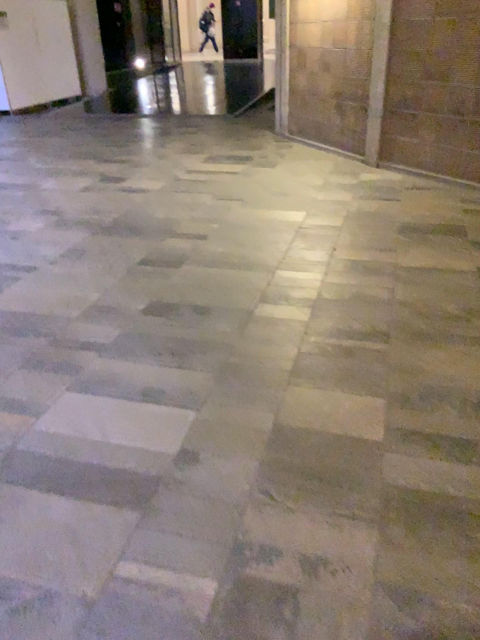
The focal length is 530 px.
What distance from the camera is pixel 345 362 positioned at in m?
2.35

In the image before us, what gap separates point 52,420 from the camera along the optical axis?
81.7 inches

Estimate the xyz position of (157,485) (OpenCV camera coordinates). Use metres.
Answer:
(-0.27, 0.57, 1.76)

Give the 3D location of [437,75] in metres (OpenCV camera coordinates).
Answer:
(1.69, -2.03, 4.53)

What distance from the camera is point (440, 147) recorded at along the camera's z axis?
470 centimetres

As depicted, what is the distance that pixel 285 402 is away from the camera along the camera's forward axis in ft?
6.95

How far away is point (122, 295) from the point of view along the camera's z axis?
9.91 ft

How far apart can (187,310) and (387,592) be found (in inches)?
69.0

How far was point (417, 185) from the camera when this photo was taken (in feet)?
15.9

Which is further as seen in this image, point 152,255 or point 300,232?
point 300,232

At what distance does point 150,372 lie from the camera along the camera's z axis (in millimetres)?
2346

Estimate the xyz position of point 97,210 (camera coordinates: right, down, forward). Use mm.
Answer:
(-1187, -865, 4461)

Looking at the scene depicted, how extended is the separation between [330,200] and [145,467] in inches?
127

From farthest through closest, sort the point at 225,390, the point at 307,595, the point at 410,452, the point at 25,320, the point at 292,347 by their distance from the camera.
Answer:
the point at 25,320, the point at 292,347, the point at 225,390, the point at 410,452, the point at 307,595

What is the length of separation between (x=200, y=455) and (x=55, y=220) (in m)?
3.04

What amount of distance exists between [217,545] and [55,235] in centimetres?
303

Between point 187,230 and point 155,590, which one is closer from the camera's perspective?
point 155,590

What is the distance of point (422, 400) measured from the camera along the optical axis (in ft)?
6.90

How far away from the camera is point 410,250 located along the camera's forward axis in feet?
11.5

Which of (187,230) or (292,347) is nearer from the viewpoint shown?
(292,347)

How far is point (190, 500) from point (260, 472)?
252mm

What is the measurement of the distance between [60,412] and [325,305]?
4.73 ft

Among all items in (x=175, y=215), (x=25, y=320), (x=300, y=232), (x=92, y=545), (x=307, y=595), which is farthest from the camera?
(x=175, y=215)
